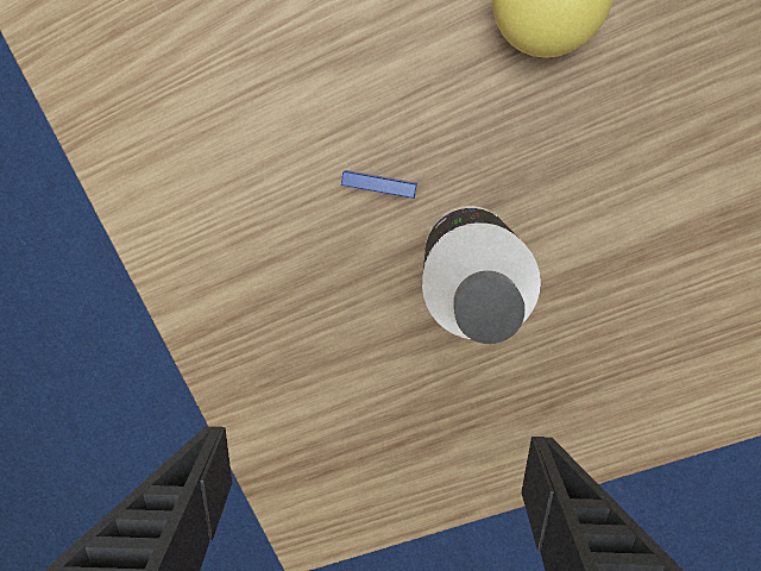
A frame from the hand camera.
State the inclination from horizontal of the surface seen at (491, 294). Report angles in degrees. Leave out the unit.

0

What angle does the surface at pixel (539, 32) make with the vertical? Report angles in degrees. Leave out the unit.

38

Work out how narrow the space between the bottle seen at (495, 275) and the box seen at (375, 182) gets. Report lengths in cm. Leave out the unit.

2

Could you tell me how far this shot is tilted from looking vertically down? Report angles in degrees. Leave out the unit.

15

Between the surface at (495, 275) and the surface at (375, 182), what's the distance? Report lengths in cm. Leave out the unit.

15

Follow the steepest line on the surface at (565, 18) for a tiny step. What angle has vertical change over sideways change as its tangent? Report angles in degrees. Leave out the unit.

36

